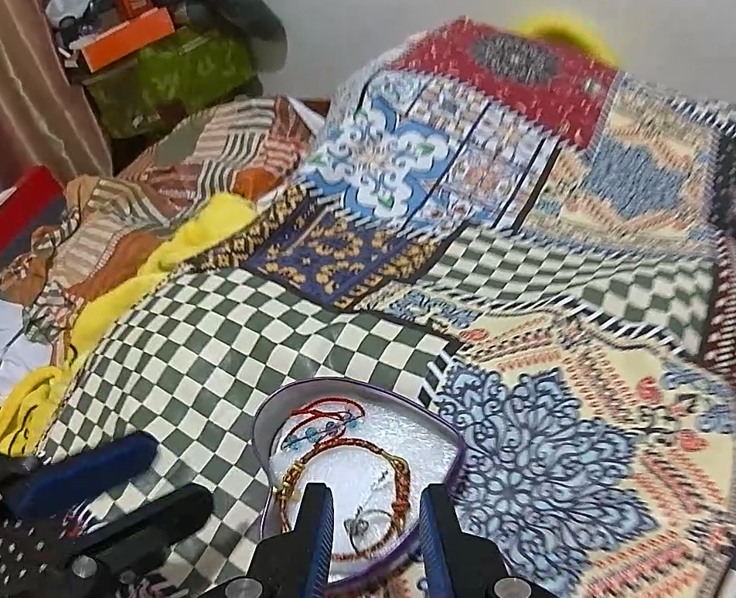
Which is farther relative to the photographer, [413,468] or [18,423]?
[18,423]

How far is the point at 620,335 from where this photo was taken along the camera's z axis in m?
0.258

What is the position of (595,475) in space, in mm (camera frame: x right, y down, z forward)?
(110, 81, 199)

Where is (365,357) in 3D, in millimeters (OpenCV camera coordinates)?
(-2, 32, 262)

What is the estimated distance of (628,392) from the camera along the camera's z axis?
22.9 cm

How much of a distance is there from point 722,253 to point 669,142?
22.6 centimetres

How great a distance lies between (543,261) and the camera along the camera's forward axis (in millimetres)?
351

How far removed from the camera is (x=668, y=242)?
1.138 feet

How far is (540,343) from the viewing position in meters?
0.250

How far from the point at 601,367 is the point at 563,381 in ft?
0.091

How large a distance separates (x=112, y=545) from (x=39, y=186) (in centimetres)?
118.0

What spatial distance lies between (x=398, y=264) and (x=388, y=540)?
21.9cm

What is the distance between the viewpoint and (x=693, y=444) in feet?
0.615

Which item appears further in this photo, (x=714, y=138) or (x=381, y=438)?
(x=714, y=138)

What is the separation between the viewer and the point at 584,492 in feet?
0.637

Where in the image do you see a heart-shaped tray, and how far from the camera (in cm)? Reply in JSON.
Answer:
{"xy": [447, 439], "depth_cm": 20.1}

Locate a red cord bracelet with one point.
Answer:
(325, 412)

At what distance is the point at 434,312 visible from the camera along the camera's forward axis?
0.290m
